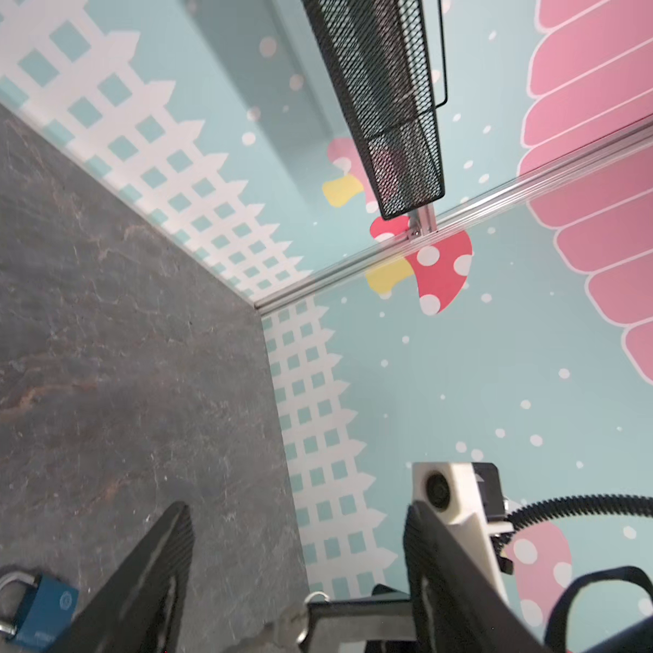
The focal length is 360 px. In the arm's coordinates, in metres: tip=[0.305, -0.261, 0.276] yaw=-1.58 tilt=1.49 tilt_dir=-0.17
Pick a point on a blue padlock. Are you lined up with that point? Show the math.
Blue padlock: at (47, 604)
Where the gripper would land if lowered vertically: left of the image
Gap right in the image ≈ 0.115 m
Gap up in the image ≈ 0.050 m
Image right, in the arm's axes = (cos(yaw), sin(yaw)) = (cos(-1.58), sin(-1.58)) = (-0.009, -1.000)
Image up, in the arm's axes = (-sin(yaw), cos(yaw)) = (1.000, -0.009)
Move = gap right × image right + gap up × image up = 0.115 × (-0.009, -1.000) + 0.050 × (1.000, -0.009) = (0.049, -0.115) m
Target = tip + move = (0.305, -0.261) + (0.049, -0.115) = (0.354, -0.376) m
Distance to move = √(0.049² + (-0.115)²) = 0.125 m
Lined up (within 0.02 m)? 0.125 ≥ 0.02, so no
